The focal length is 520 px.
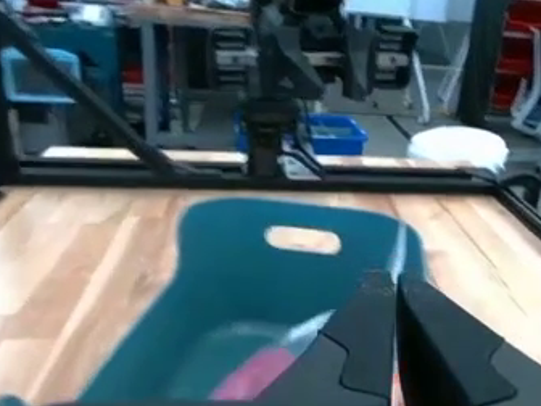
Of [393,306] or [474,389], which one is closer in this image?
[474,389]

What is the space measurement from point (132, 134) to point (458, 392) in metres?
0.732

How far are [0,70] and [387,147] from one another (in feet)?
10.243

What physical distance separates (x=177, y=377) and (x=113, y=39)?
7.313 ft

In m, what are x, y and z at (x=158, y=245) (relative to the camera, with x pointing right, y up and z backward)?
(-0.123, -0.048, -0.612)

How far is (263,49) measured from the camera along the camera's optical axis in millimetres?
436

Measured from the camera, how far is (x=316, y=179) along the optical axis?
0.776m

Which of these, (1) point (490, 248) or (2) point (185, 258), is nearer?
(2) point (185, 258)

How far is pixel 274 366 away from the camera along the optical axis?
30.2 centimetres

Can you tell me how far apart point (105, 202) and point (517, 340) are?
52.6cm

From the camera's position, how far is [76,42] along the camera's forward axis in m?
2.367

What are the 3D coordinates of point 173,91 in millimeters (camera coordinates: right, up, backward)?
(-572, 676, -3263)

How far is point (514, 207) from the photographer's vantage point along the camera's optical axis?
730 mm

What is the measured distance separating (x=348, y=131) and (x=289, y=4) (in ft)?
6.066

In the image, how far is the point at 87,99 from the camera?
2.397ft

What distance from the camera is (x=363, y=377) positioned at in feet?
0.205

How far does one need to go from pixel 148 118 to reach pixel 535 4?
9.988ft

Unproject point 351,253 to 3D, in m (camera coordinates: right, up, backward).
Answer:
(0.067, -0.041, -0.422)

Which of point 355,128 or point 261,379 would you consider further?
point 355,128

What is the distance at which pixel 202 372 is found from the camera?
1.362 ft

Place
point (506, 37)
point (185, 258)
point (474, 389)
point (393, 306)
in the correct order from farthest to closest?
1. point (506, 37)
2. point (185, 258)
3. point (393, 306)
4. point (474, 389)

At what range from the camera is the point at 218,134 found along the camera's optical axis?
3.066 metres

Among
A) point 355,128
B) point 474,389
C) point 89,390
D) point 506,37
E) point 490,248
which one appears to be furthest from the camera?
point 506,37
